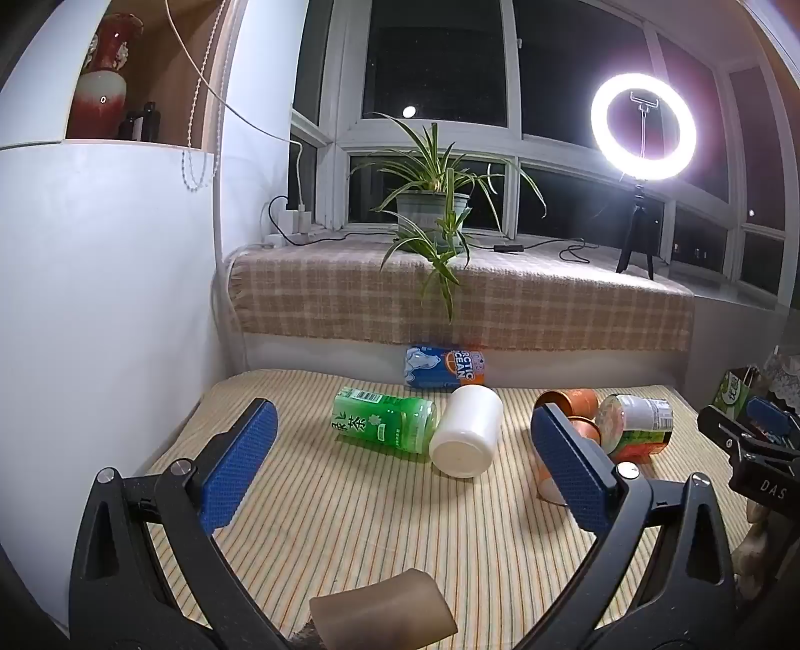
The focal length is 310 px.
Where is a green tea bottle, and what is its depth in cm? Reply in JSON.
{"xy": [404, 423], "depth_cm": 32.3}
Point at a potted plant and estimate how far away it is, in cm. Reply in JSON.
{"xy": [423, 168], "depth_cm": 55.3}
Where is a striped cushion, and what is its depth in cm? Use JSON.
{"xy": [331, 515], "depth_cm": 25.0}
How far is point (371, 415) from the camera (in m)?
0.338
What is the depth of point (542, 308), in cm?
46.7
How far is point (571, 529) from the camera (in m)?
0.222
